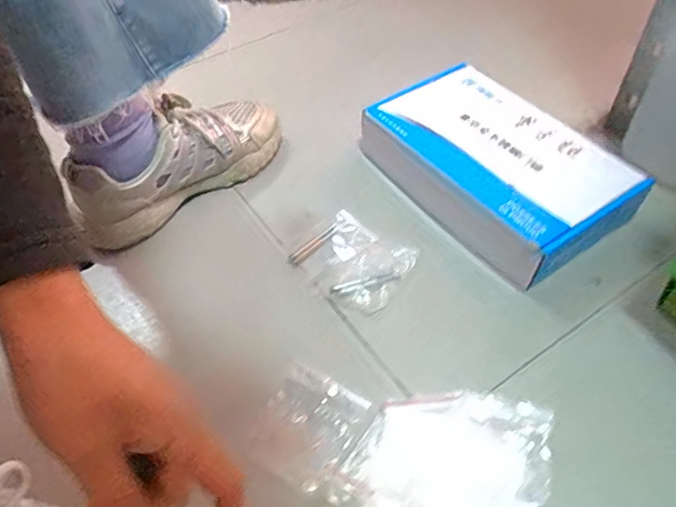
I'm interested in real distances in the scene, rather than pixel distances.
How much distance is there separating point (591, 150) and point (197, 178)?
1.268ft

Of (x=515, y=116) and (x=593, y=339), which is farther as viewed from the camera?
(x=515, y=116)

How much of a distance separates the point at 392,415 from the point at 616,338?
0.200m

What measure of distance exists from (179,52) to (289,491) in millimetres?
362

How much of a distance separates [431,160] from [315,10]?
48.2 centimetres

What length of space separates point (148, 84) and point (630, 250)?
46.6 cm

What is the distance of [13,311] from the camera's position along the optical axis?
0.208 m

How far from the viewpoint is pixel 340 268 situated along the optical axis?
1.644 ft

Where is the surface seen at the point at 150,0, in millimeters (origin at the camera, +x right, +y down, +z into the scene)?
(-146, -198, 421)

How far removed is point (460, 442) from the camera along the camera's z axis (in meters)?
0.385

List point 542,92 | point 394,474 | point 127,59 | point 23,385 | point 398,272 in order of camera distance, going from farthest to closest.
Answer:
point 542,92 > point 398,272 > point 127,59 > point 394,474 > point 23,385

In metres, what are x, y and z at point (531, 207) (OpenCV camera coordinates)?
(0.165, -0.039, 0.462)

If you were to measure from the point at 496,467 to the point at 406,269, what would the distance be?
7.40 inches

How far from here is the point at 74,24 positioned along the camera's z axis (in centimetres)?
39.4

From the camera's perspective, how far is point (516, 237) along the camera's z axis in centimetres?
46.0

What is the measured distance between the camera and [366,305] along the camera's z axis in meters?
0.475

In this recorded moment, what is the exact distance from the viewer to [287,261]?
51.8cm

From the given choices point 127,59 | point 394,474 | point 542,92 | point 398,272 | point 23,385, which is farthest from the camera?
point 542,92

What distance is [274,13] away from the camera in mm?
877

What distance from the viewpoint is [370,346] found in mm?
456

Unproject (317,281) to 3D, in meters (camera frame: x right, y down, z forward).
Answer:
(-0.019, 0.025, 0.497)

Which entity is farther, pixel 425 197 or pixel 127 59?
pixel 425 197
